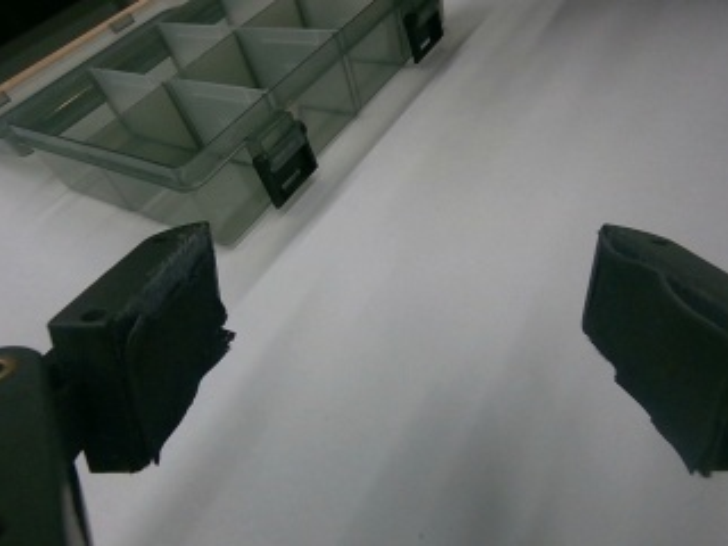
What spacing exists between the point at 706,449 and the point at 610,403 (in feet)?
0.184

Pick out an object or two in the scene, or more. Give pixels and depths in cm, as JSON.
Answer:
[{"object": "box", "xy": [196, 117], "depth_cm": 22.4}]

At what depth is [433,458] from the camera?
0.128 metres

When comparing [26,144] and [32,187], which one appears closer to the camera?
[26,144]

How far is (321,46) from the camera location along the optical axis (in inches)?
7.92

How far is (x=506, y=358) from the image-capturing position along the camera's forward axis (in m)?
0.142

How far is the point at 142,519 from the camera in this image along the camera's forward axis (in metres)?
0.134

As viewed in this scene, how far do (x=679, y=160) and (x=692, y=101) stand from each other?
1.54 inches

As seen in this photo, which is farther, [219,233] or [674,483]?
[219,233]

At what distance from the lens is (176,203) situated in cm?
18.9

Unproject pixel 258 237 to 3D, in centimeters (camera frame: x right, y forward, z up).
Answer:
(-4.3, 20.0, 1.4)

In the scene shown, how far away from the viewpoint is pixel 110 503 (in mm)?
139

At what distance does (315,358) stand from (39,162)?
23.4 cm

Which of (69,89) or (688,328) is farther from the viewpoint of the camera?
(69,89)

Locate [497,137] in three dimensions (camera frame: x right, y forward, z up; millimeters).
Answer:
(56, 209, 57)

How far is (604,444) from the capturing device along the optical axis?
0.121 meters

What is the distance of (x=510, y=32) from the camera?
26.4 centimetres

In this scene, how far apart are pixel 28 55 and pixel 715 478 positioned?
1919mm
